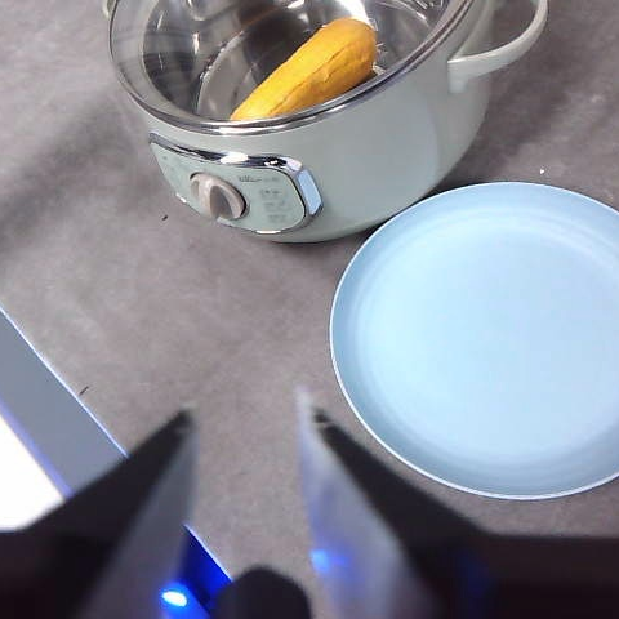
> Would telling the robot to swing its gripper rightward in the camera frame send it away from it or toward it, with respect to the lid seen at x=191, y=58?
away from it
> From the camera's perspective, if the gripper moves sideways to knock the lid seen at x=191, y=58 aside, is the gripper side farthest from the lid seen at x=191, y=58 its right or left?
right
